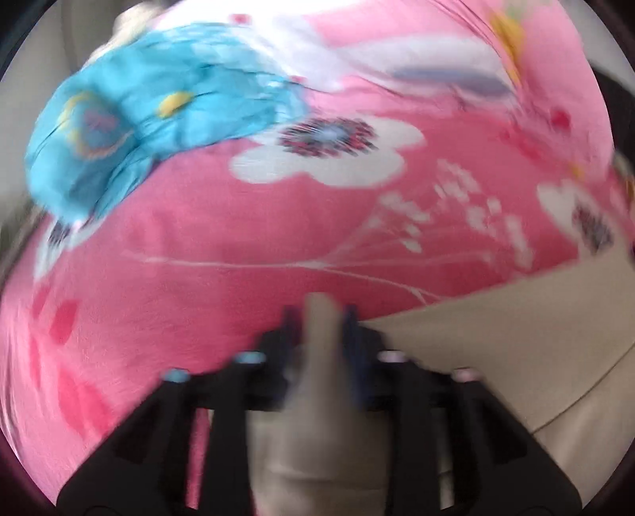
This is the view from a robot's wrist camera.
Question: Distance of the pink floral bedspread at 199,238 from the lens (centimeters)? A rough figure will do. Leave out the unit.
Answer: 16

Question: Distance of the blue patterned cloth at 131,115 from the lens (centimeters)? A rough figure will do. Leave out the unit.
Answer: 18

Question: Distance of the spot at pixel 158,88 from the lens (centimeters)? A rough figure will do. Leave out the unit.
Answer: 18

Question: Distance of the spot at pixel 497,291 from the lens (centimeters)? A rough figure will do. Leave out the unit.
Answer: 12

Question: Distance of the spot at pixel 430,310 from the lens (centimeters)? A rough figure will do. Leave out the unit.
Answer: 11

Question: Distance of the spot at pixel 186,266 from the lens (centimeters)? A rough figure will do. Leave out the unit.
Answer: 14

